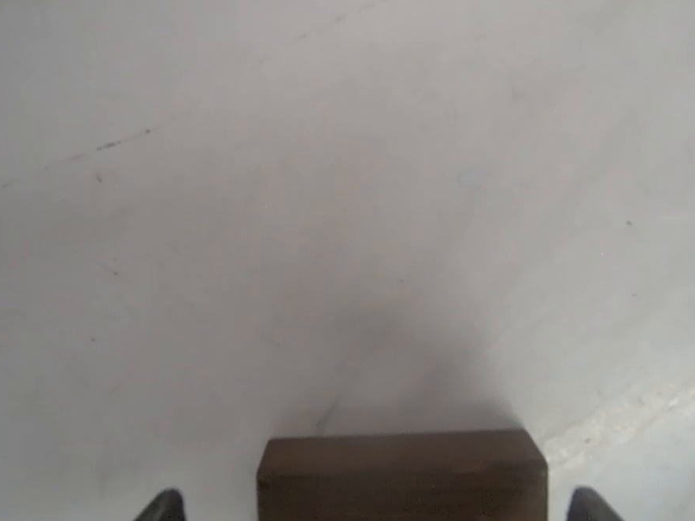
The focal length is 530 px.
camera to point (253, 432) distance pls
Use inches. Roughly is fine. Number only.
5

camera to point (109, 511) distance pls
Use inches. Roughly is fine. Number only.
5

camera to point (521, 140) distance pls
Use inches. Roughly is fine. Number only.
4

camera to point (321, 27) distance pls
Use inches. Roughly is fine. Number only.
4

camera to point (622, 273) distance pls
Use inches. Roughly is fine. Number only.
4

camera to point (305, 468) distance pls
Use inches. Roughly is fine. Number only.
4

